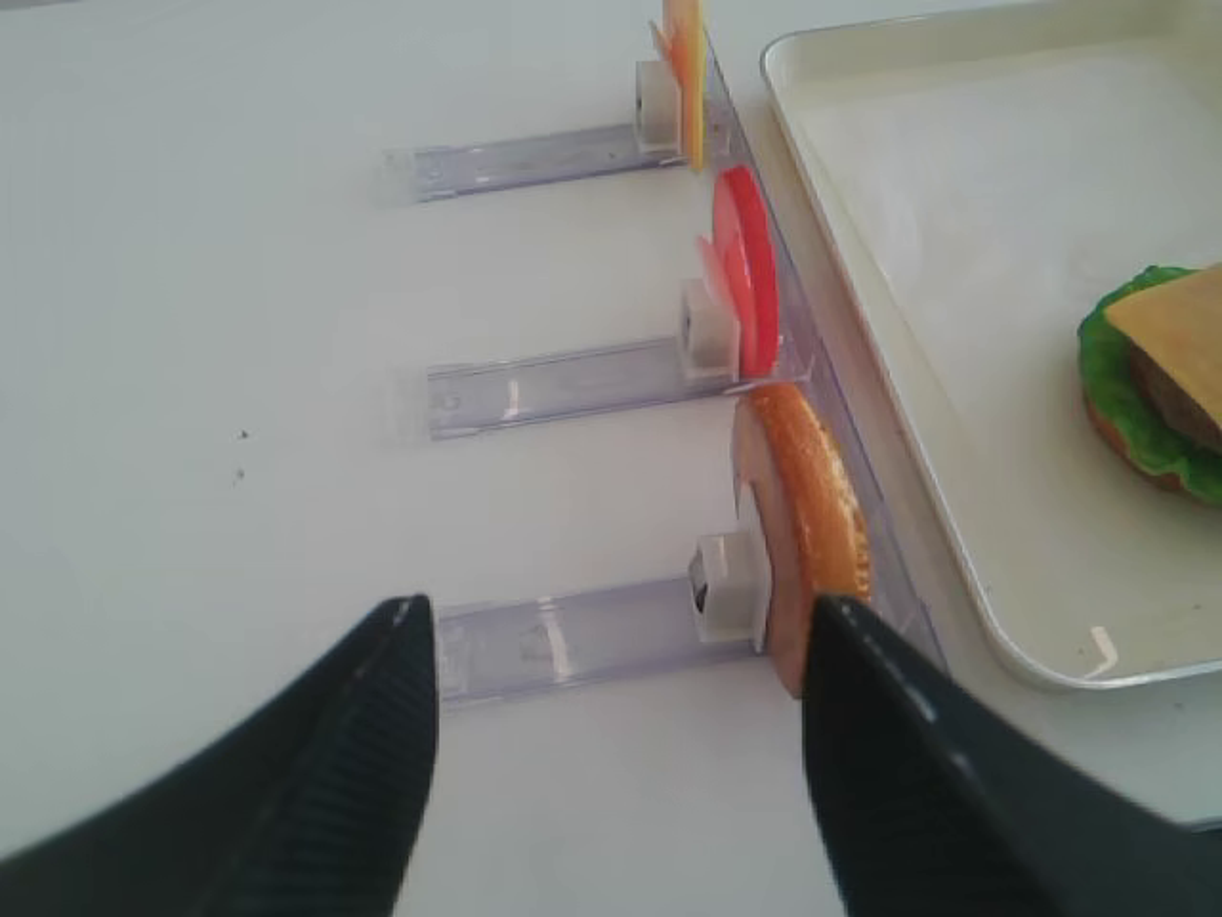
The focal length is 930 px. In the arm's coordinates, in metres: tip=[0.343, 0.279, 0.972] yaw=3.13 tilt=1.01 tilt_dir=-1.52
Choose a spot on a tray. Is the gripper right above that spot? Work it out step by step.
Tray: pixel (1003, 161)
Going straight down, the gripper lands at: (676, 903)
Gap right in the image ≈ 0.178 m
Gap up in the image ≈ 0.328 m
Image right, in the arm's axes = (cos(yaw), sin(yaw)) = (cos(3.13), sin(3.13)) = (-1.000, 0.012)
Image up, in the arm's axes = (-sin(yaw), cos(yaw)) = (-0.012, -1.000)
Move = gap right × image right + gap up × image up = 0.178 × (-1.000, 0.012) + 0.328 × (-0.012, -1.000) = (-0.182, -0.326) m
Target = tip + move = (0.343, 0.279) + (-0.182, -0.326) = (0.161, -0.047) m
Distance to move = √((-0.182)² + (-0.326)²) = 0.373 m
Lined up (within 0.02 m)? 0.373 ≥ 0.02, so no
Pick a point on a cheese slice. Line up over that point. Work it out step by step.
Cheese slice: pixel (1173, 319)
Going straight down, the gripper lands at: (676, 903)
Gap right in the image ≈ 0.188 m
Gap up in the image ≈ 0.176 m
Image right, in the arm's axes = (cos(yaw), sin(yaw)) = (cos(3.13), sin(3.13)) = (-1.000, 0.012)
Image up, in the arm's axes = (-sin(yaw), cos(yaw)) = (-0.012, -1.000)
Move = gap right × image right + gap up × image up = 0.188 × (-1.000, 0.012) + 0.176 × (-0.012, -1.000) = (-0.190, -0.174) m
Target = tip + move = (0.343, 0.279) + (-0.190, -0.174) = (0.153, 0.105) m
Distance to move = √((-0.190)² + (-0.174)²) = 0.258 m
Lined up to begin with (within 0.02 m)? 0.258 ≥ 0.02, so no
